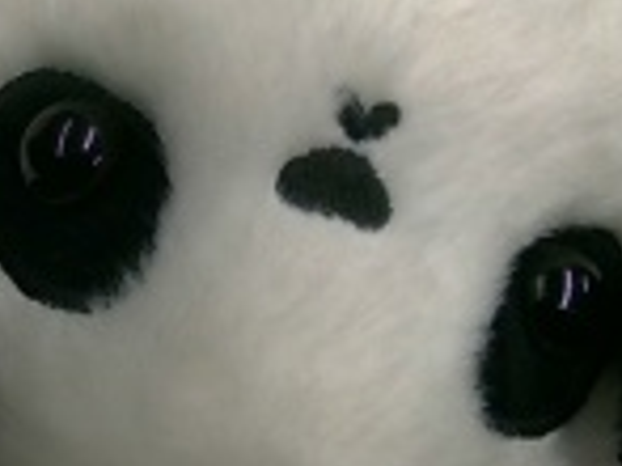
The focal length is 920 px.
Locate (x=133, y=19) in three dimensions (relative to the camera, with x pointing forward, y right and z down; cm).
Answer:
(8.5, -1.7, -2.0)

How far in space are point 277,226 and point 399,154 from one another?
1.3 centimetres

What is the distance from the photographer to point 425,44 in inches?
3.42

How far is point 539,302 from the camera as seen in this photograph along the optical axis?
0.086 metres

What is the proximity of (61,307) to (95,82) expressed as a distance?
0.81 inches

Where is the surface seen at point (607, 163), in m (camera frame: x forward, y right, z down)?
(0.085, 0.026, -0.006)

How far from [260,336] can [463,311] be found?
19mm

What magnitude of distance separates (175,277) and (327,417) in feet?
0.072

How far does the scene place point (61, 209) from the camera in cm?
8.2

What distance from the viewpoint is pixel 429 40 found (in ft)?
0.285

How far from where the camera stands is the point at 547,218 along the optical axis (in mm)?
85

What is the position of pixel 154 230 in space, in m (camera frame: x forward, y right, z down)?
(0.080, -0.014, 0.000)

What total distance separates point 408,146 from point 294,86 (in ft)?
0.040

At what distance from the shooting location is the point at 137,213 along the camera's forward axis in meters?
0.080

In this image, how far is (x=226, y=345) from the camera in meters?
0.089

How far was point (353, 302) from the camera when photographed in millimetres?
90

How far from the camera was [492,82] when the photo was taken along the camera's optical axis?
8.6 cm

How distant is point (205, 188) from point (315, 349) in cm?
2.1
